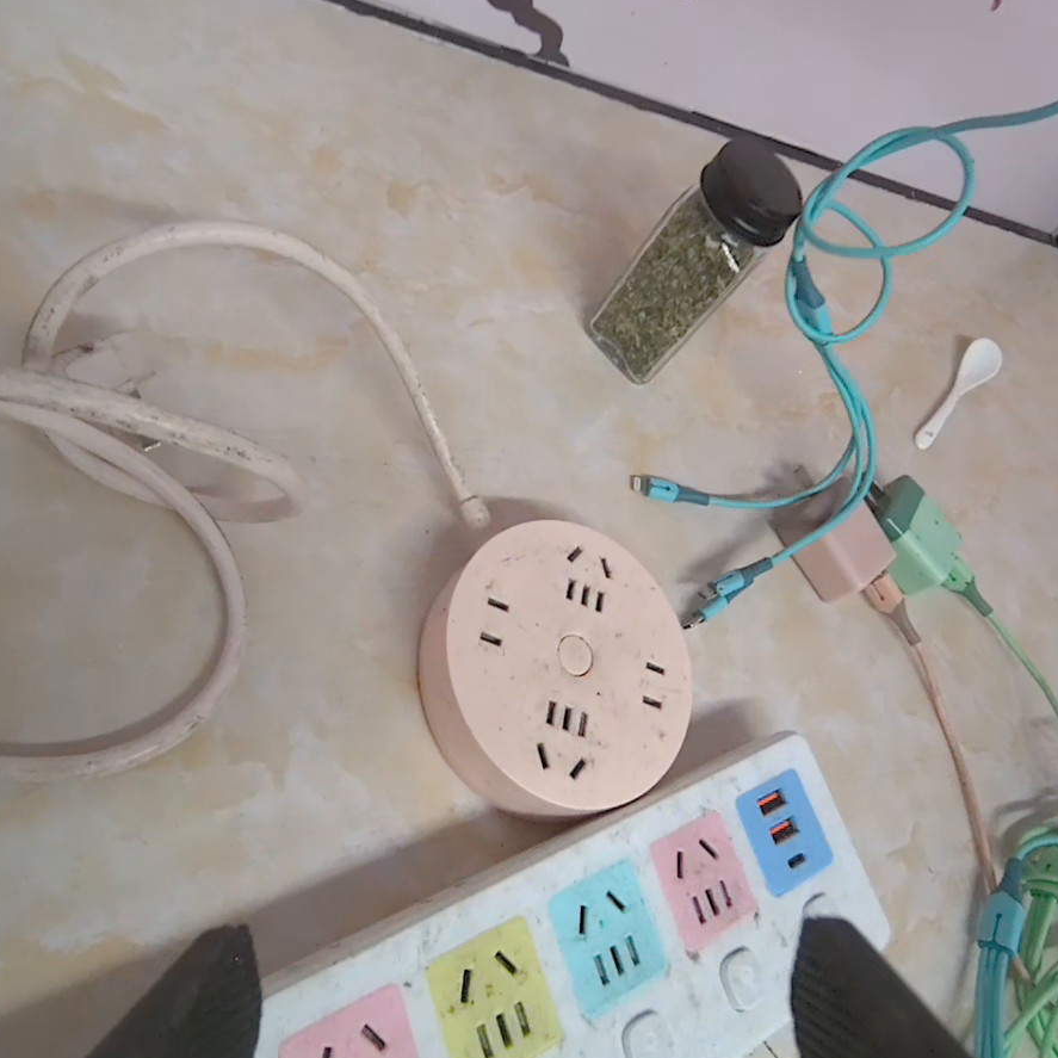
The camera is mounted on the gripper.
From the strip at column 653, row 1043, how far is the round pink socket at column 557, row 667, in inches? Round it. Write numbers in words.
Four inches.

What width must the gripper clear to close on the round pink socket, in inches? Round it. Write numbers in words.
Four inches.

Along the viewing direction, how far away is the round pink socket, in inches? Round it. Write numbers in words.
Eleven inches.

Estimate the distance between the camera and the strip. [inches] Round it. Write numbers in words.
Ten inches.

